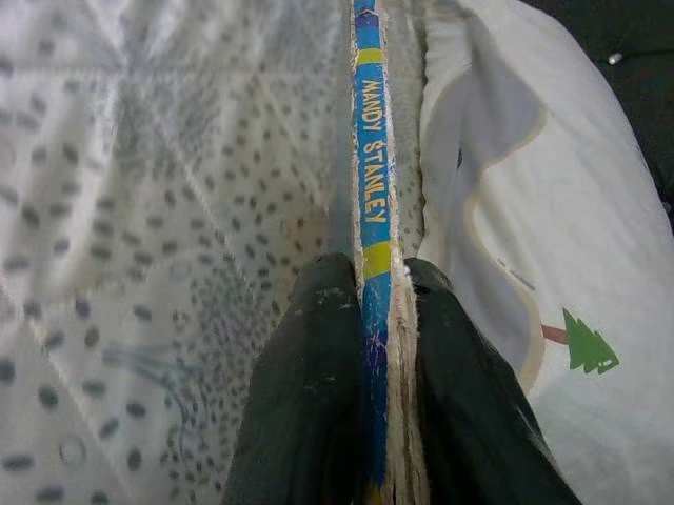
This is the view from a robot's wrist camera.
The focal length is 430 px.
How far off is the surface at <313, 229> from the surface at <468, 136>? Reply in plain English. 8.1 inches
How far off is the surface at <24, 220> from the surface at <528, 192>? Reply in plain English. 12.8 inches
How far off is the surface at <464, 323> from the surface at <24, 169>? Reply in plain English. 7.5 inches
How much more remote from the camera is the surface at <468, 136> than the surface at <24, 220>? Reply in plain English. Depth difference is 9.4 inches.
